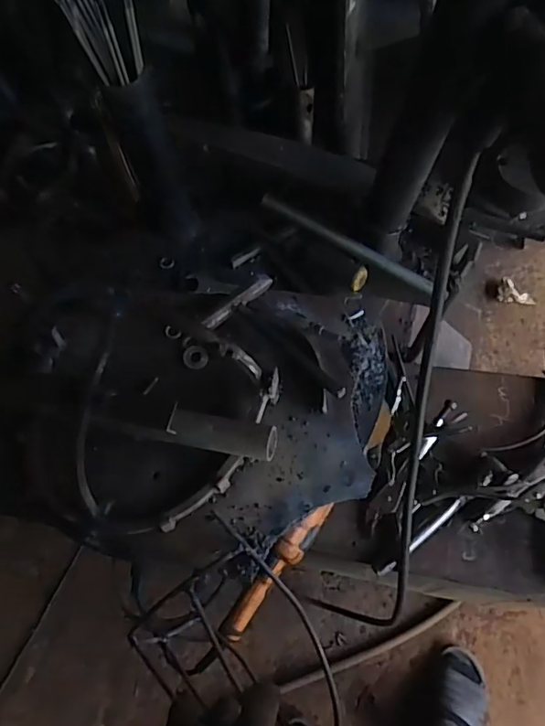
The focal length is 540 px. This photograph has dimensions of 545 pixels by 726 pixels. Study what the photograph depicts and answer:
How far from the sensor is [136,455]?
1.761 ft

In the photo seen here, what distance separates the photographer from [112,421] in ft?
1.753

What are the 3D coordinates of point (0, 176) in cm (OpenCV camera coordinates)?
(-89.6, -61.3, 179.2)

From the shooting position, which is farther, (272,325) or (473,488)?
(473,488)

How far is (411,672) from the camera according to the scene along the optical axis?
1152 mm

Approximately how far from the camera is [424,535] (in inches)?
30.41

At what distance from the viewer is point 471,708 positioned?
1.078m

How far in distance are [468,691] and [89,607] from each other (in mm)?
842

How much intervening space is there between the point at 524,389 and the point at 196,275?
541 millimetres

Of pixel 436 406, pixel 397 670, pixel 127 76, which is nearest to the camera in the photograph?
pixel 127 76

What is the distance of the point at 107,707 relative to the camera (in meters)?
1.201

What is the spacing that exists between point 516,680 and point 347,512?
665 mm

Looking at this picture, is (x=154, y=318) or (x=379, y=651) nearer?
(x=154, y=318)

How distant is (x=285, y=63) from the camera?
2.241 ft

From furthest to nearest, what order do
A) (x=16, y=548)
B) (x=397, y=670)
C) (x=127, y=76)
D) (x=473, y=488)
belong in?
(x=16, y=548) → (x=397, y=670) → (x=473, y=488) → (x=127, y=76)

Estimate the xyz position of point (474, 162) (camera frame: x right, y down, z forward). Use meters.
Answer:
(0.179, -0.178, 0.483)

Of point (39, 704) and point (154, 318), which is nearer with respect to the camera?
point (154, 318)

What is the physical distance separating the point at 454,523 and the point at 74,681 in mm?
961

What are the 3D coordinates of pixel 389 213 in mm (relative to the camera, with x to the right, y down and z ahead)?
(129, -165, 602)

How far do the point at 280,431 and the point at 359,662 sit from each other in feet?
2.875

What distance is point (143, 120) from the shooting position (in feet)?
1.800

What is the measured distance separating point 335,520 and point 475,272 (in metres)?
1.038

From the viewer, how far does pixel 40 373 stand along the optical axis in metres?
0.581
